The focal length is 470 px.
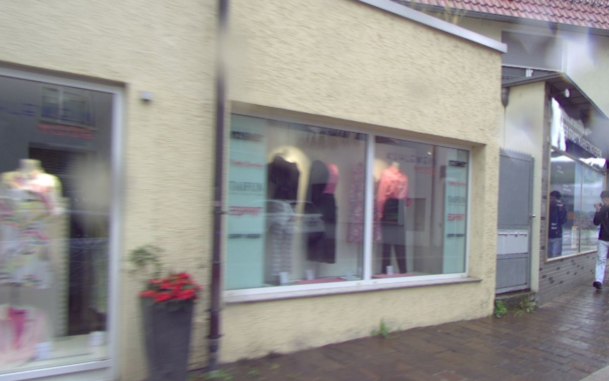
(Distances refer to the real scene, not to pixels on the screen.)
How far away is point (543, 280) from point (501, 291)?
43.5 inches

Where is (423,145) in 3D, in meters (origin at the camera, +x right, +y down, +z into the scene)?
(1.82, -0.66, 7.08)

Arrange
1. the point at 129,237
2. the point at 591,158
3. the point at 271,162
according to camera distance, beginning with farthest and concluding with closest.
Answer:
1. the point at 591,158
2. the point at 271,162
3. the point at 129,237

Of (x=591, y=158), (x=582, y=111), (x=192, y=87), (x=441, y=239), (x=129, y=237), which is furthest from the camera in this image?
(x=591, y=158)

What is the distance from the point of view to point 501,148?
6.48m

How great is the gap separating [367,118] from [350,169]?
114cm

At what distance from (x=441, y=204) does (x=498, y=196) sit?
81 cm

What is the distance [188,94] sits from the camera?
165 inches

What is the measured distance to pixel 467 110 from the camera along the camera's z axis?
6.07m

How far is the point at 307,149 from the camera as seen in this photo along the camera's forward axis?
5.86 m

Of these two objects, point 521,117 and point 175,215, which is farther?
point 521,117

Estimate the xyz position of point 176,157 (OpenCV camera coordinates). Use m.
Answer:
(-1.09, -0.27, 4.13)

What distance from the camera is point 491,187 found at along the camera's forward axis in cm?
630

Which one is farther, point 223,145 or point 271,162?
point 271,162

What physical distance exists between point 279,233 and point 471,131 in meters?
2.89

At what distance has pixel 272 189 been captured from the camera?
5565 millimetres

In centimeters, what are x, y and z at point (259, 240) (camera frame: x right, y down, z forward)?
(-45, 48, 472)

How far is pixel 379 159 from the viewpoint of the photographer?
646 cm

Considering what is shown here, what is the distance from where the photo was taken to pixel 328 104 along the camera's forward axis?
194 inches

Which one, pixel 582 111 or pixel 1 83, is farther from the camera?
pixel 582 111

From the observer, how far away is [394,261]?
657 cm

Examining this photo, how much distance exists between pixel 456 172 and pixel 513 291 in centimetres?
209

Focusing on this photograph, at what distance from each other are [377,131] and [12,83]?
3.63 metres
